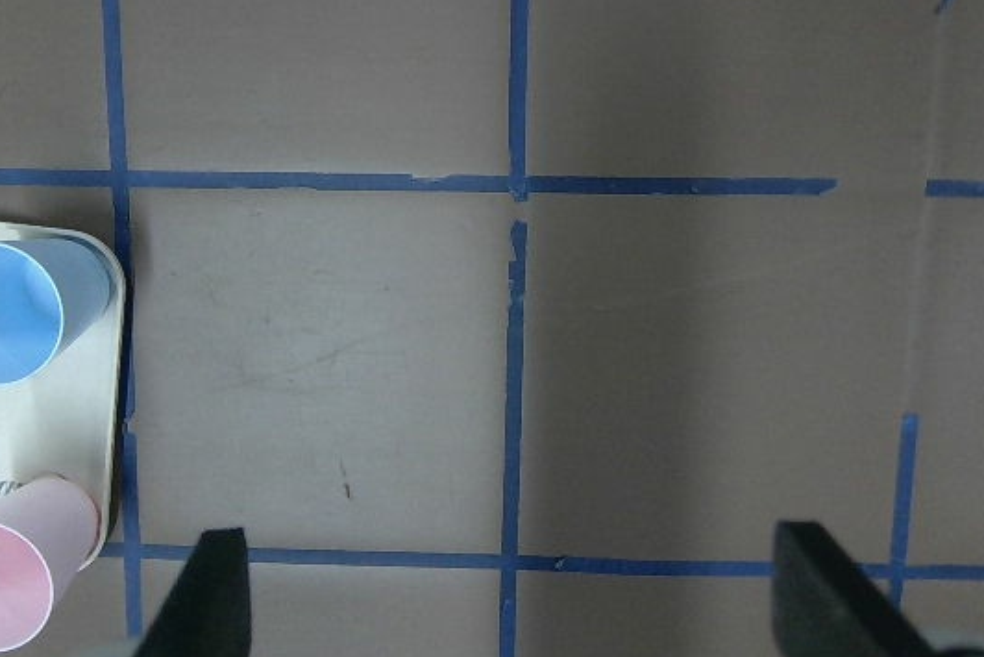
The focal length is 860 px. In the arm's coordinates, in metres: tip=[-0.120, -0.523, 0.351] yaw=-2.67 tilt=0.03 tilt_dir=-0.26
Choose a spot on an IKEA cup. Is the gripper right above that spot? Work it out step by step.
IKEA cup: pixel (4, 304)
Going straight down, the gripper lands at: (480, 276)
Offset right in the picture ≈ -0.279 m
Offset up in the picture ≈ -0.009 m
Picture right, in the arm's axes = (cos(yaw), sin(yaw)) = (cos(-2.67), sin(-2.67)) = (-0.891, -0.454)
Picture up, in the arm's axes = (-sin(yaw), cos(yaw)) = (0.454, -0.891)
Move = offset right × picture right + offset up × picture up = -0.279 × (-0.891, -0.454) + (-0.009) × (0.454, -0.891) = (0.245, 0.135) m
Goal = tip + move = (-0.120, -0.523) + (0.245, 0.135) = (0.125, -0.388) m
Distance to move = √(0.245² + 0.135²) = 0.280 m
Lined up (within 0.02 m)? 0.280 ≥ 0.02, so no
